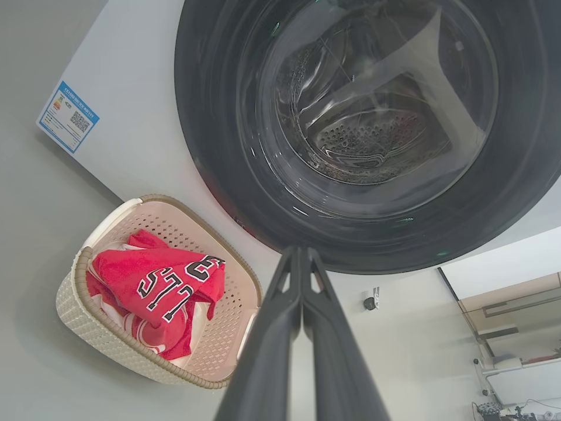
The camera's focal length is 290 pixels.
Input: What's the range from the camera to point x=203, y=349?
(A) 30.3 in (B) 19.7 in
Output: B
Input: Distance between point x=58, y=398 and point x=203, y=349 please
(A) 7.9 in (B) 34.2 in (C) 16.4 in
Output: A
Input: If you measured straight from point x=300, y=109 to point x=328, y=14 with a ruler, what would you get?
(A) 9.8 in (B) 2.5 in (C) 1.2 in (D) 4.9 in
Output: D
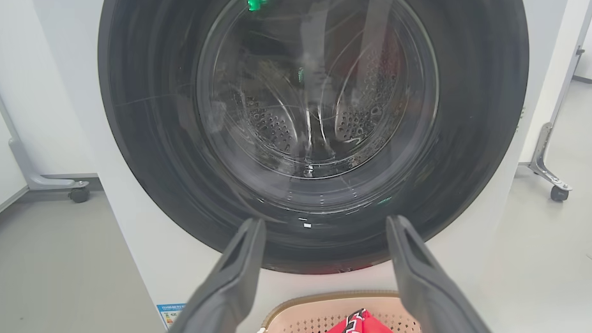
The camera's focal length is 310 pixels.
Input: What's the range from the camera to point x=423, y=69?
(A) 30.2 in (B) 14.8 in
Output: B
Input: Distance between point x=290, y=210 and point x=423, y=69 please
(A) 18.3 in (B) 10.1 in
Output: B
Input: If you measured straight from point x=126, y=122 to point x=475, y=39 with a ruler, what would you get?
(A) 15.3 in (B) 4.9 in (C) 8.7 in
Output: A
